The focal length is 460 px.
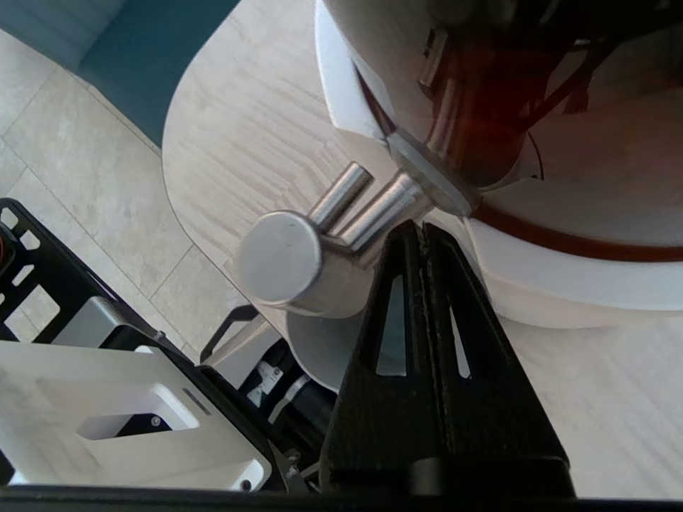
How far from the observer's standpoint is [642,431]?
0.952ft

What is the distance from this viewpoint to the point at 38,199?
1.680 metres

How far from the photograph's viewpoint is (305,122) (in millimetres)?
417

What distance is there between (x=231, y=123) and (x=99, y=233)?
1.294 metres

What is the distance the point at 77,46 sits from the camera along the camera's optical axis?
104.5cm

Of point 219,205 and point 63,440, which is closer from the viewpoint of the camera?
point 63,440

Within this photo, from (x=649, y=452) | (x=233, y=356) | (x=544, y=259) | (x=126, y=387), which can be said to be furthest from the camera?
(x=233, y=356)

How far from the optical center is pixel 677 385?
0.941 feet

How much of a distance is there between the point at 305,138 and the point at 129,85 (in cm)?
78.2

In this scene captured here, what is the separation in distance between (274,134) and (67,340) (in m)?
0.337

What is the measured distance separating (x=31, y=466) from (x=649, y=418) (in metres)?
0.373

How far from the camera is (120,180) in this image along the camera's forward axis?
1.548 metres

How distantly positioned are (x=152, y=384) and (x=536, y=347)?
1.140 feet

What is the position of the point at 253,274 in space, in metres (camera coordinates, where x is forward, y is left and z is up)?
(0.118, 0.022, -0.005)

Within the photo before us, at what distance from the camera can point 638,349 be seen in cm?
29.9

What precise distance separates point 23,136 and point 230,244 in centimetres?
175.4

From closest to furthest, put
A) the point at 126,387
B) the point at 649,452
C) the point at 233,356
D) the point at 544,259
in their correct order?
1. the point at 544,259
2. the point at 649,452
3. the point at 126,387
4. the point at 233,356

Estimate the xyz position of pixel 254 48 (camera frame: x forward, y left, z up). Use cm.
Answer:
(45.5, 8.4, 20.3)

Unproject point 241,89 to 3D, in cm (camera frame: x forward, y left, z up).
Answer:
(45.2, 9.6, 16.0)

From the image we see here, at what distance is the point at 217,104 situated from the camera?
1.508 ft

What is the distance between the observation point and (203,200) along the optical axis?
1.464 ft

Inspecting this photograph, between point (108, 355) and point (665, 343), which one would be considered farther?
point (108, 355)

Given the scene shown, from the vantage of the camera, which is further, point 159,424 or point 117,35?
point 117,35
